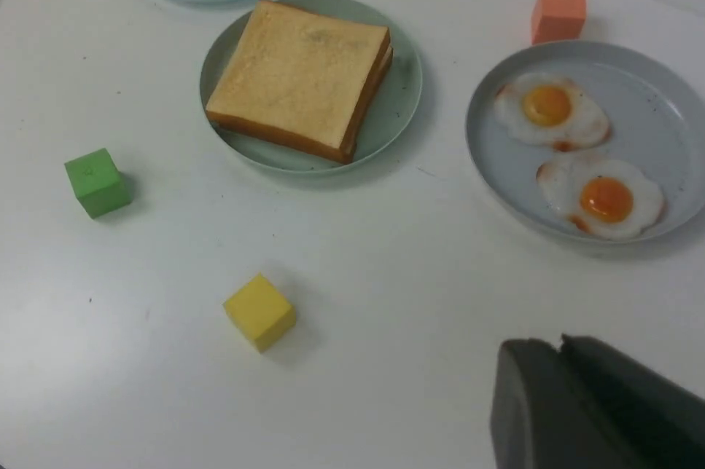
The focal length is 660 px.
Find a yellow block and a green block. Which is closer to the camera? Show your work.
Yellow block: at (259, 312), depth ≈ 46.3 cm
Green block: at (97, 182), depth ≈ 51.6 cm
Depths: 46.3 < 51.6
Closer to the camera: yellow block
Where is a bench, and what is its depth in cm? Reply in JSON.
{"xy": [157, 399], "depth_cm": 47.9}
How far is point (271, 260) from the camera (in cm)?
52.4
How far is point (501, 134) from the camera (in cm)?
56.5
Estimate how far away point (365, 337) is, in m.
0.493
